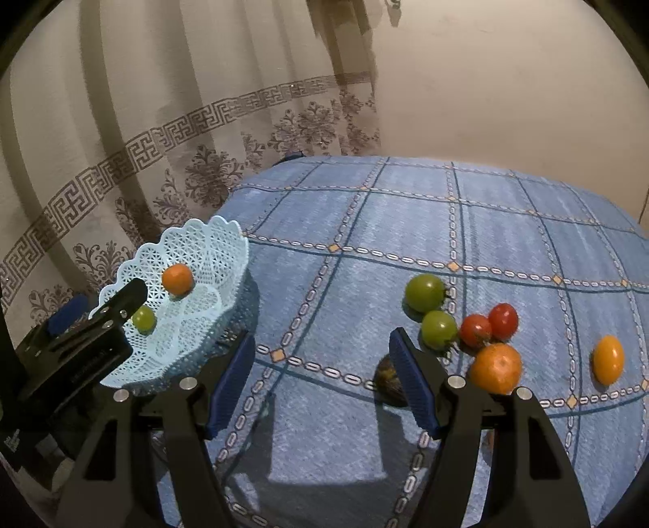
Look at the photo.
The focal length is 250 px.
### Check which of the point at (x=487, y=241) and the point at (x=302, y=135) is farther from the camera.
the point at (x=302, y=135)

### Which is further into the scene, the point at (x=523, y=339) or the point at (x=437, y=175)?
the point at (x=437, y=175)

### how far between the point at (x=268, y=147) and the point at (x=523, y=339)
Answer in m. Roughly is fine.
around 0.63 m

### Find the depth of the point at (x=209, y=348). Answer in m. Roughly is fine.
around 0.16 m

### How far away does the point at (x=271, y=389) sit from the point where this was shot, in m? Roughly is fine.
around 0.17 m

### What's the camera's distance to the point at (x=268, y=147), in m? Roughly is fine.
around 0.56 m

